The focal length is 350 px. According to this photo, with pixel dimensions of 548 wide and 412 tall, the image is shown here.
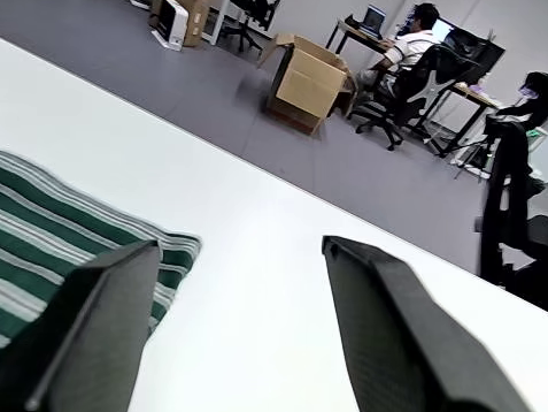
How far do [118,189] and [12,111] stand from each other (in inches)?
4.55

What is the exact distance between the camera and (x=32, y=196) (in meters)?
0.226

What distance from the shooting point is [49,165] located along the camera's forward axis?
252mm

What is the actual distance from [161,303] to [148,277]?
135 mm

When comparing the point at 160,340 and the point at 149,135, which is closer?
the point at 160,340

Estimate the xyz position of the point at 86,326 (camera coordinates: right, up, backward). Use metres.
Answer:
(-0.033, -0.021, -0.059)

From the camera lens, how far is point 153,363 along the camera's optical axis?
0.615ft

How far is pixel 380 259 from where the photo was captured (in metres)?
0.078

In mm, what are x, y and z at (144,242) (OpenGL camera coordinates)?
(-35, -10, -93)

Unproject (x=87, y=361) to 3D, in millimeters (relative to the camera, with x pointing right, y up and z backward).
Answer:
(-32, -27, -59)

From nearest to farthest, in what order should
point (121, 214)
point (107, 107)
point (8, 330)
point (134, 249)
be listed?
point (134, 249) < point (8, 330) < point (121, 214) < point (107, 107)

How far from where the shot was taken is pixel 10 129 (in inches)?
10.28

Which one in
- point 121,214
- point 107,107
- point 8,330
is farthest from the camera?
point 107,107

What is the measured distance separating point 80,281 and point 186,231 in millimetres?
203

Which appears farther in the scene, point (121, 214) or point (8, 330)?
point (121, 214)

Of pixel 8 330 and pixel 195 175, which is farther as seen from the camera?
pixel 195 175

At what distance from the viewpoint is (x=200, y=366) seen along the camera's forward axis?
198mm

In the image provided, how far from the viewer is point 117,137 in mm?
317

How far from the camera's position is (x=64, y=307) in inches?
2.43

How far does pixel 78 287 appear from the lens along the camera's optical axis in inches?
2.63

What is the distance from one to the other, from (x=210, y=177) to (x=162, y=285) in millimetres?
139

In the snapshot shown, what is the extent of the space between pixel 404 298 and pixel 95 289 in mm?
59

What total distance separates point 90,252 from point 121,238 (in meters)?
0.024
